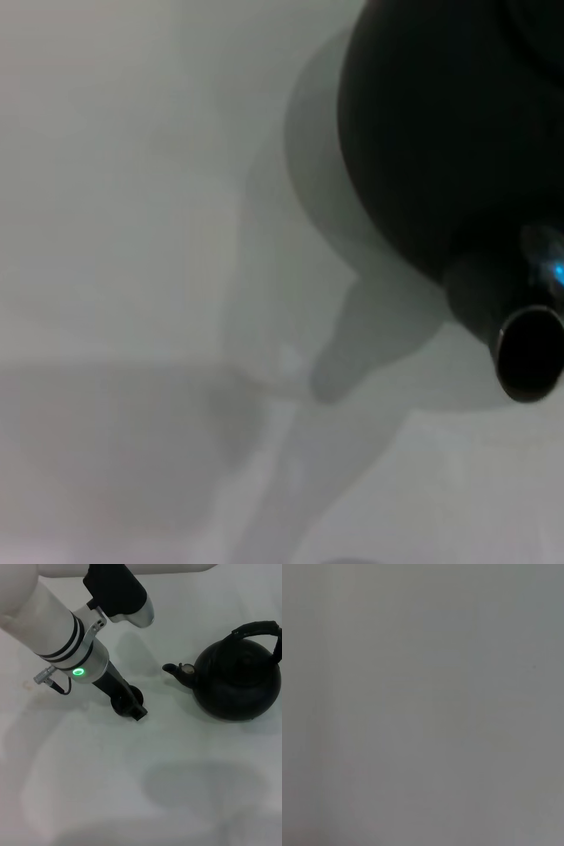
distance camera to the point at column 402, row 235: 22 centimeters
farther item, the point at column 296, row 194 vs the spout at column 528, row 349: the point at column 296, row 194
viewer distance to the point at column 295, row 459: 22 centimeters
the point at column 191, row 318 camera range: 24 centimeters
